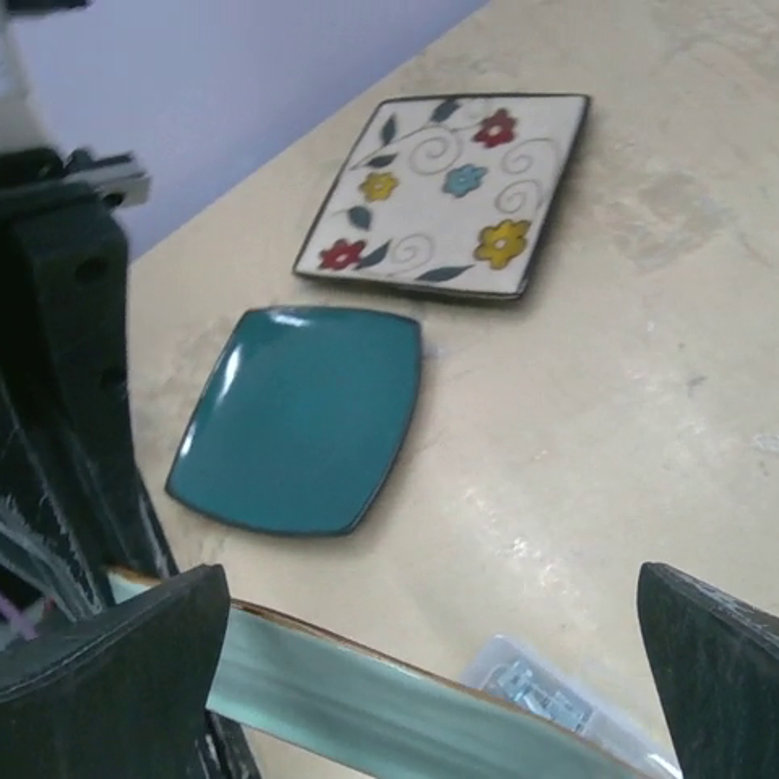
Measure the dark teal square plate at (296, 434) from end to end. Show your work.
True span ≈ 18.2 cm
Edges: (256, 529), (347, 308)
Span in the image = √((347 - 256)² + (529 - 308)²) = 239 px
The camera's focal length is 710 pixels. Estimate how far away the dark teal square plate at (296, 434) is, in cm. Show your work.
Distance from the camera = focal length · true span / span in the image = 710 · 18.2 / 239 = 54.1 cm
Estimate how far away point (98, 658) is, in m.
0.087
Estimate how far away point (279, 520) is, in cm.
48.8
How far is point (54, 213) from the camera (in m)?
0.153
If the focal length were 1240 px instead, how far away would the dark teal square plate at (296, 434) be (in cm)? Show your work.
Distance from the camera = focal length · true span / span in the image = 1240 · 18.2 / 239 = 94.4 cm
